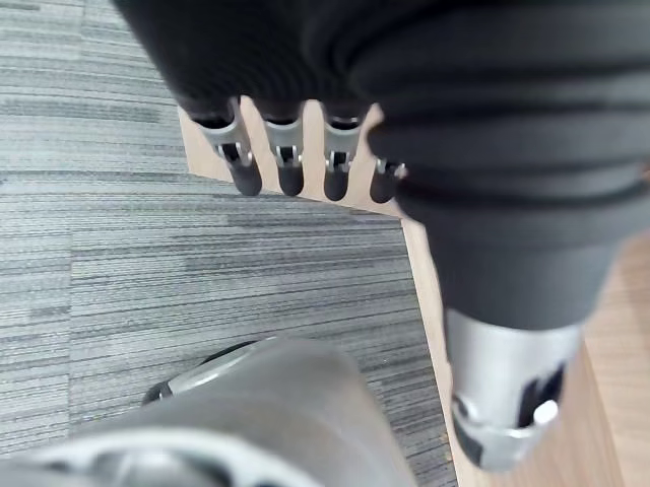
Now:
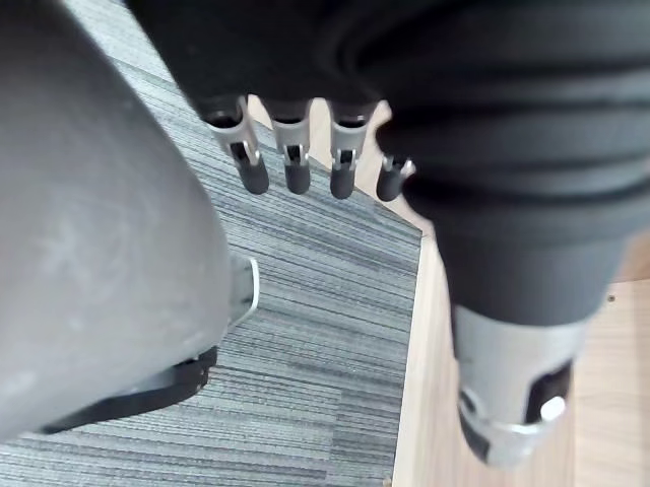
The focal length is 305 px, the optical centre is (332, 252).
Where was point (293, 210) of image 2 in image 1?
[280, 244]
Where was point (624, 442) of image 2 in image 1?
[625, 334]
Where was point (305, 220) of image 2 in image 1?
[294, 248]
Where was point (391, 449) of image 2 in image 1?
[438, 410]
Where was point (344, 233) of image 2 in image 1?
[333, 245]
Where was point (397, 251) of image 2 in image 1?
[384, 240]
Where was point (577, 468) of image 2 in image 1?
[593, 365]
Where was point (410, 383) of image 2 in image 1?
[435, 350]
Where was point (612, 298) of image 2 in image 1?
hidden
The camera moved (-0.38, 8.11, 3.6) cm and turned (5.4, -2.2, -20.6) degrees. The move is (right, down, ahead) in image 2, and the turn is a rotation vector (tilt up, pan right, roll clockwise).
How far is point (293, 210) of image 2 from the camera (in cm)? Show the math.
Same point in image 1: (280, 244)
Lens distortion: small
With the camera's turn undone = (280, 244) rotated by (-5.4, 2.2, 20.6) degrees = (293, 257)
Parallax in y = 257 - 210 = 47 px
Pixels from centre = 257 - 252 = 5 px
Depth = (focal length * move down - pixels from centre * move ahead) / parallax = (305 * 8.11 - 5 * 3.6) / 47 = (2473.55 - 18) / 47 = 2455.55 / 47 = 52.2 cm
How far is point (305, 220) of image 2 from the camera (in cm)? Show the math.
Same point in image 1: (294, 248)
Lens distortion: small
With the camera's turn undone = (294, 248) rotated by (-5.4, 2.2, 20.6) degrees = (304, 265)
Parallax in y = 265 - 220 = 45 px
Pixels from centre = 265 - 252 = 13 px
Depth = (focal length * move down - pixels from centre * move ahead) / parallax = (305 * 8.11 - 13 * 3.6) / 45 = (2473.55 - 46.8) / 45 = 2426.75 / 45 = 53.9 cm
